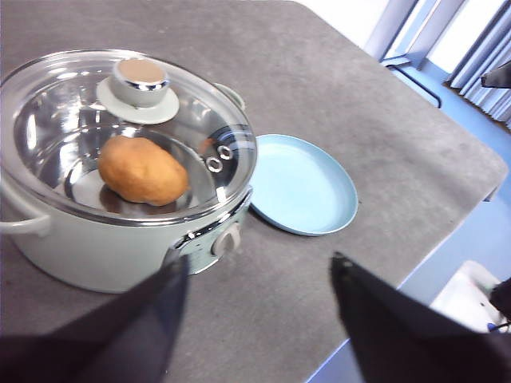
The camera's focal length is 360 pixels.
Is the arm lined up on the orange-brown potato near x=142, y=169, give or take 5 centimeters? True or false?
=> False.
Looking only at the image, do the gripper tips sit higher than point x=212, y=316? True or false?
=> True.
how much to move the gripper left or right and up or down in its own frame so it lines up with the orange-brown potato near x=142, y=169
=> Left: 11.7 centimeters and down: 3.3 centimeters.
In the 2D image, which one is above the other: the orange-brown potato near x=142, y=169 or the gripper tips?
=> The orange-brown potato near x=142, y=169.
